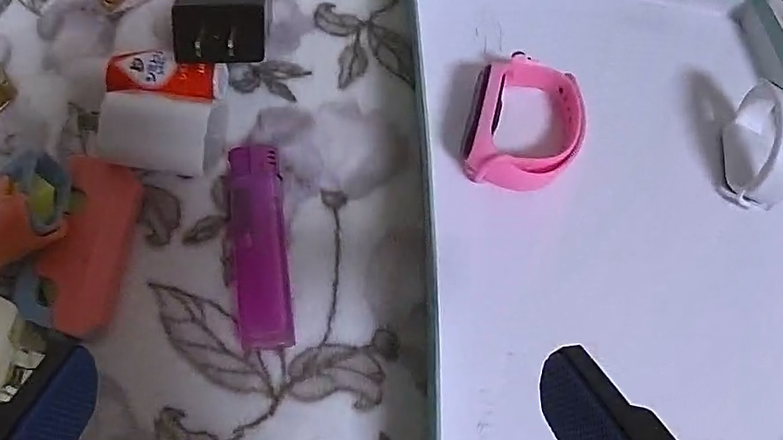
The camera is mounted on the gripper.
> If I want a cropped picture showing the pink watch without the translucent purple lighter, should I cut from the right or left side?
left
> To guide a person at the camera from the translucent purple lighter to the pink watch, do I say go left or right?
right
